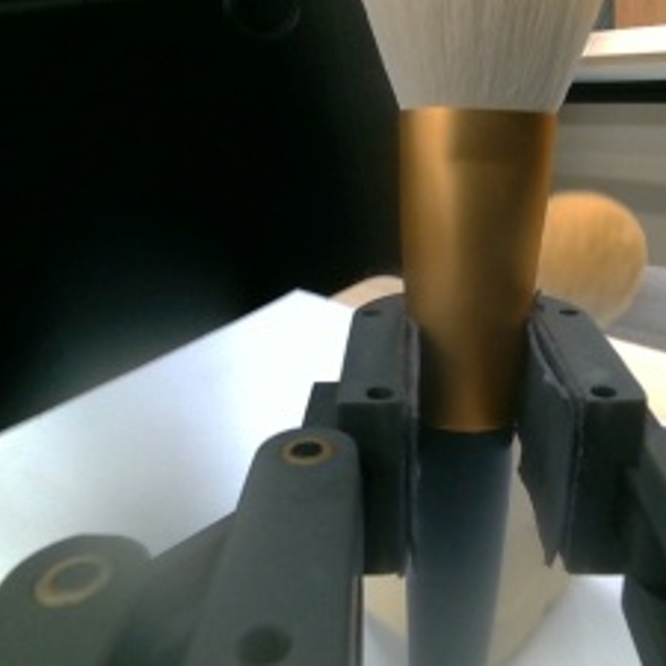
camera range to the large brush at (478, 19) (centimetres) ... 7
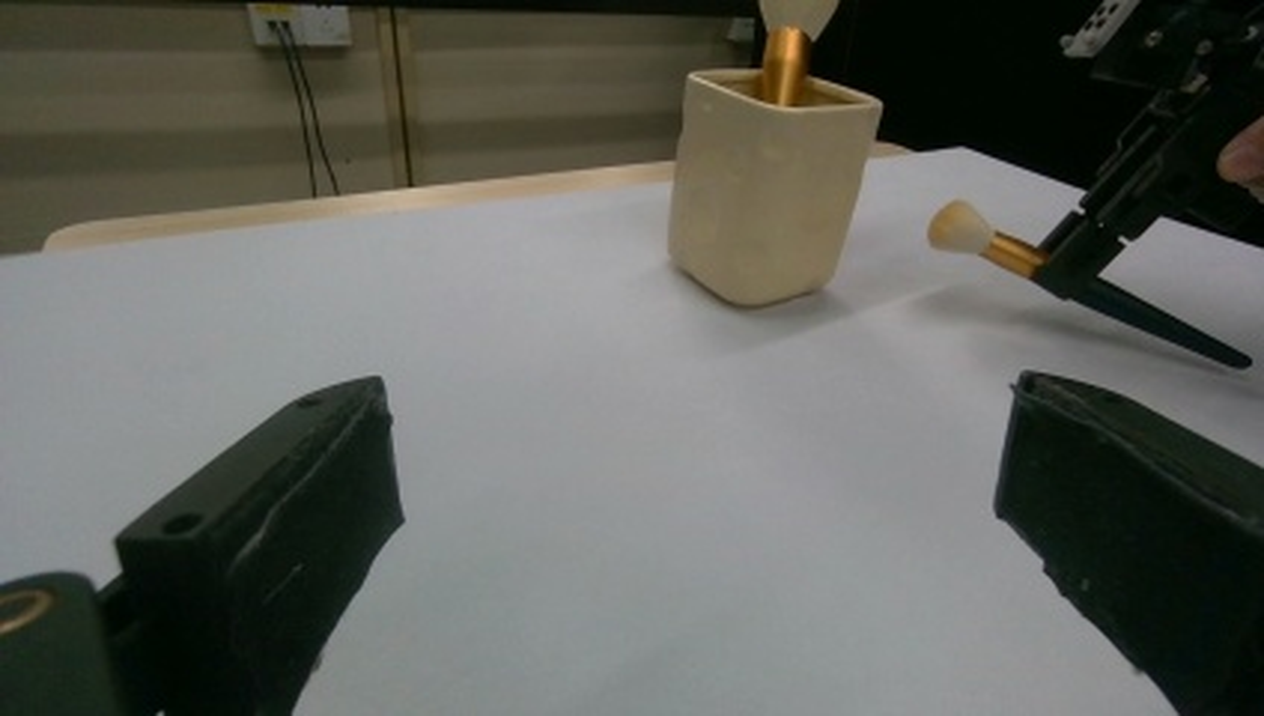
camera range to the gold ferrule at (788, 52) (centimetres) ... 34
